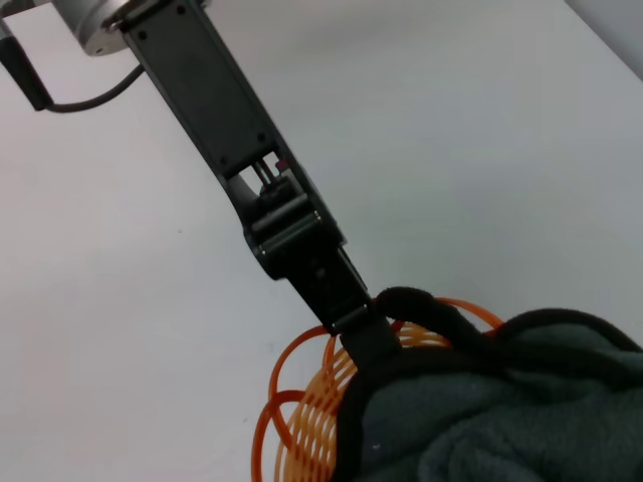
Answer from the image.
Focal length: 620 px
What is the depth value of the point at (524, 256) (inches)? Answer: 14.5 in
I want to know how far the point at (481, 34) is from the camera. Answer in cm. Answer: 44.2 cm
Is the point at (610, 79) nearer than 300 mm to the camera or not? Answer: No
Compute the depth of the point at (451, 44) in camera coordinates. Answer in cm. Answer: 44.1 cm
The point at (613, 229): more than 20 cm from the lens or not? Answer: Yes
